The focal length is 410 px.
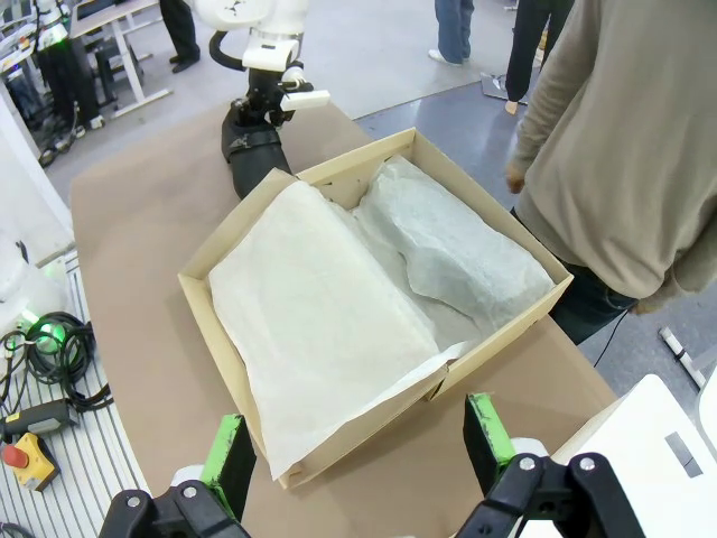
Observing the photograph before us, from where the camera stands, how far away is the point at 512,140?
6.121 feet

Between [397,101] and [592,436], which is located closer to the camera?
[592,436]

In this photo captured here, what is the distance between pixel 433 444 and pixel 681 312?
58.92 inches

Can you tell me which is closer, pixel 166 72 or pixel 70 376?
pixel 70 376

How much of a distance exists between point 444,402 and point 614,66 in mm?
447

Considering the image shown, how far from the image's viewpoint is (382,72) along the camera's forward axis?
7.390 ft

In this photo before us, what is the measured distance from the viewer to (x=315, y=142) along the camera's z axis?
0.733 meters

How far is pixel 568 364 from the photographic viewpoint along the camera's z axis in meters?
0.464

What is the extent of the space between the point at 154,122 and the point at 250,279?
2176 mm

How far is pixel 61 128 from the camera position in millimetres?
2180

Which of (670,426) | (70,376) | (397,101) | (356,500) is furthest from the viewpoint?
(397,101)

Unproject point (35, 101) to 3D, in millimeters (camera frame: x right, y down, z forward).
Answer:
(-2320, -1318, 2112)

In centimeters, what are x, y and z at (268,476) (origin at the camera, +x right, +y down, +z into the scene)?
(-10.1, 23.4, 44.7)

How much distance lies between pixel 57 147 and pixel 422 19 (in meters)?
2.753

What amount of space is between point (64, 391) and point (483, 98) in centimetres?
230.7

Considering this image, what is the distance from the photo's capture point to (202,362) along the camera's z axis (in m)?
0.534

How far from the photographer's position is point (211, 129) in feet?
2.673

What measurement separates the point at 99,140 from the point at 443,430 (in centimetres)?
265.4

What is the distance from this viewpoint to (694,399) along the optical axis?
3.554ft

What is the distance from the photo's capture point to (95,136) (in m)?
2.198

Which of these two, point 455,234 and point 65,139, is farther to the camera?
point 65,139

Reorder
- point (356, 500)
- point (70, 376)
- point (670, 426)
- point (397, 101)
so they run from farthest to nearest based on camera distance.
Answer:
1. point (397, 101)
2. point (70, 376)
3. point (356, 500)
4. point (670, 426)

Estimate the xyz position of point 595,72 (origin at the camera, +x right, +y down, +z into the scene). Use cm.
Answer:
(29.9, -25.7, 39.3)
